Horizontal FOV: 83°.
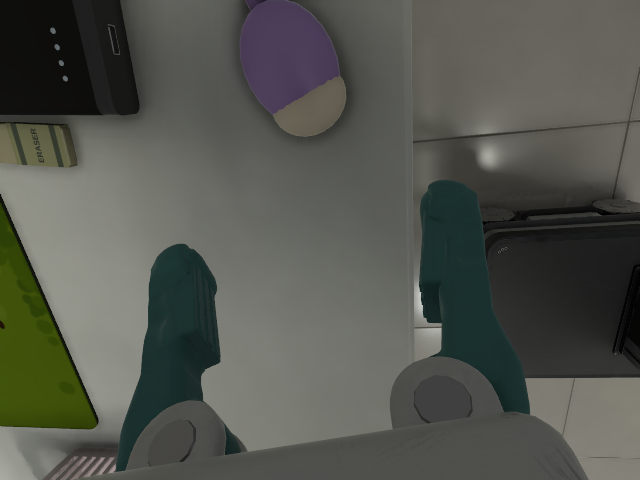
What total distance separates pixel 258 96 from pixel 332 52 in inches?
1.62

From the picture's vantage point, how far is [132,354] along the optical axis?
0.932 feet

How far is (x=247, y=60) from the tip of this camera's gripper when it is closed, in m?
0.101

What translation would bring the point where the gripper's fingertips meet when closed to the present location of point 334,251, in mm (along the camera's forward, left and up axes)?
(108, -12, -8)

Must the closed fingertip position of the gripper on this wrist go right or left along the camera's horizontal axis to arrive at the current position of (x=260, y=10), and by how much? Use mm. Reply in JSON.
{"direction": "left", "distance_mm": 24}

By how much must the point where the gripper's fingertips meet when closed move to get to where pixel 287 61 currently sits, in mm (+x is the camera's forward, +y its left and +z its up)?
(41, 12, 81)

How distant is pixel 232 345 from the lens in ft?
0.886

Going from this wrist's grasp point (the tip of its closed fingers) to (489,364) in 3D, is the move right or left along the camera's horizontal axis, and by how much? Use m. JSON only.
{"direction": "right", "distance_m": 0.034}

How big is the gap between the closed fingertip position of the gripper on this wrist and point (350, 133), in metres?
0.100

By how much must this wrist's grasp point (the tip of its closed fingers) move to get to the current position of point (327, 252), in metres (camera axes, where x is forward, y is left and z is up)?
(0.109, -0.008, -0.009)

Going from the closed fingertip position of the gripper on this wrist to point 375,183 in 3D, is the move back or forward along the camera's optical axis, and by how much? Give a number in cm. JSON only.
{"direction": "forward", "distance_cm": 8.8}

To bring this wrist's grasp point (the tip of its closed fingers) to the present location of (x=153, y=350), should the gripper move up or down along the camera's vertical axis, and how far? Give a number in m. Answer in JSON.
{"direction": "down", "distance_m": 0.028}

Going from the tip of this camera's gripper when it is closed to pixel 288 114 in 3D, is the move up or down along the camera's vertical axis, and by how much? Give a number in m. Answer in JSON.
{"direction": "up", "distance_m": 0.061}

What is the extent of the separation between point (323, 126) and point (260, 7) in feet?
0.194

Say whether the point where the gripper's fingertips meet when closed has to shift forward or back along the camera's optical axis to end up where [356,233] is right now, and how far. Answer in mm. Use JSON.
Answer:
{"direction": "forward", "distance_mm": 102}

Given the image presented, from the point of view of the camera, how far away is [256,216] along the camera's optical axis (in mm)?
227

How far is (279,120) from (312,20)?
1.84 inches

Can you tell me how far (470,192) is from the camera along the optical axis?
0.338 feet

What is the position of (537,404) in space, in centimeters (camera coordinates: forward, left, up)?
(126.9, -76.5, -57.8)

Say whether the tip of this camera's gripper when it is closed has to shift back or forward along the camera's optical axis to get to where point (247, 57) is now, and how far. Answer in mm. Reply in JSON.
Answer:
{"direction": "forward", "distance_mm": 47}
